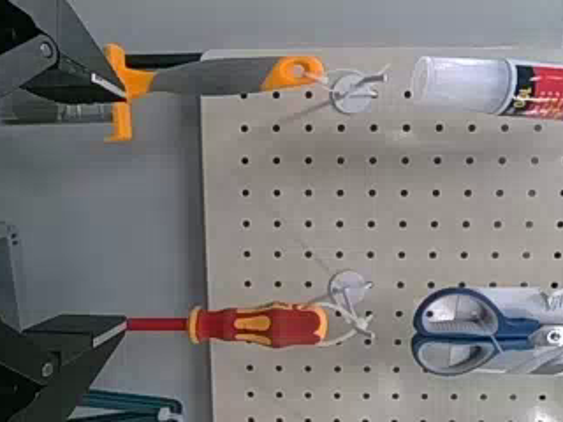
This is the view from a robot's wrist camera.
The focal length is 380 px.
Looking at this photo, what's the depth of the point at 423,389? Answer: 36.9 centimeters.
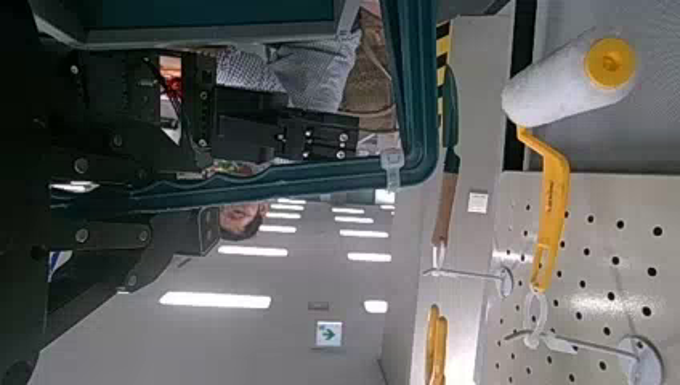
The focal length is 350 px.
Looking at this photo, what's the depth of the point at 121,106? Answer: 25.2 centimeters.
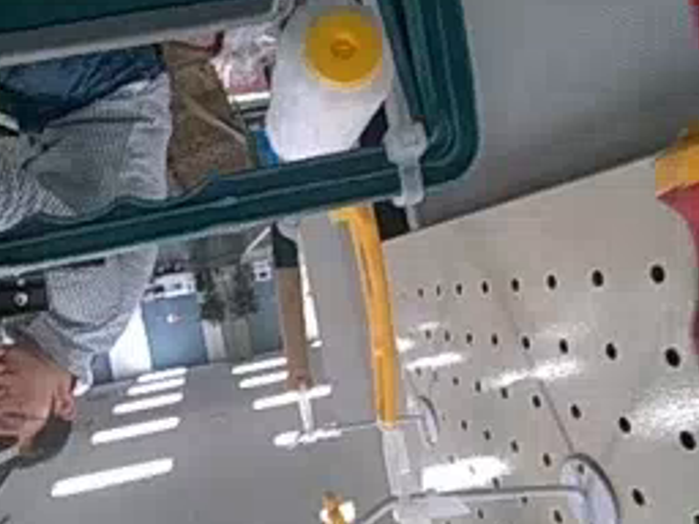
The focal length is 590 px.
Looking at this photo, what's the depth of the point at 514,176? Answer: 33.8 centimeters.
